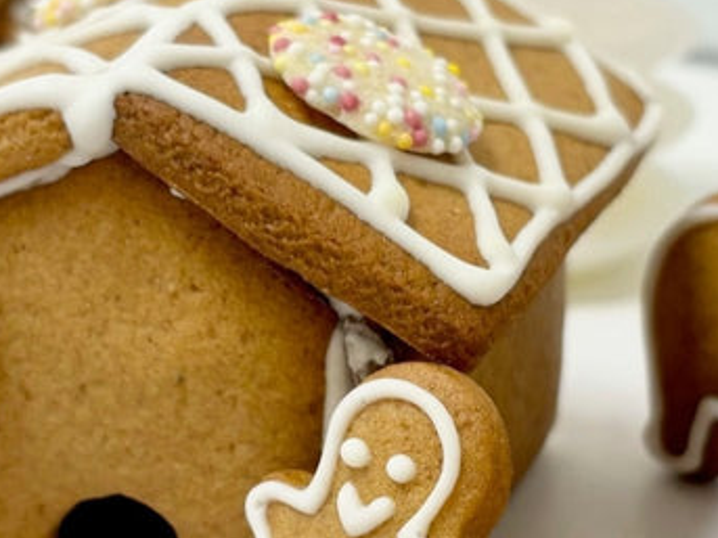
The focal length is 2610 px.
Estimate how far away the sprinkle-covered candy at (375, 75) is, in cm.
36.1
